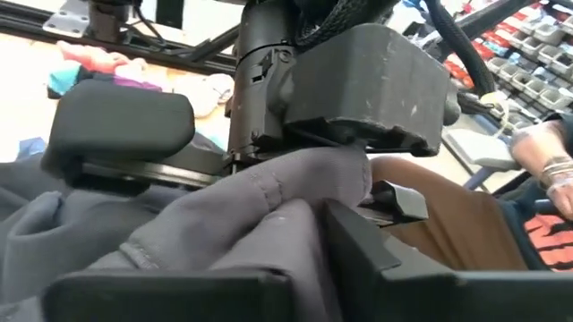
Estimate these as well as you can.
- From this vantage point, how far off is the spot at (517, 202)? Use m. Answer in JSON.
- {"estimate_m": 0.704}
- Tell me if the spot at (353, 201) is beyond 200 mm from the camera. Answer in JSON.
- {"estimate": false}
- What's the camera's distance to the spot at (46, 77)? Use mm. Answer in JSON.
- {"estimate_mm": 411}
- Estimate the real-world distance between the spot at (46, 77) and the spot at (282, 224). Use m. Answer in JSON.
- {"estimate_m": 0.498}
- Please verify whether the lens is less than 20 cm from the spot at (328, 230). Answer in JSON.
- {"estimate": true}
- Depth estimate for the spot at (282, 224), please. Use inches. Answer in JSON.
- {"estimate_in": 3.2}
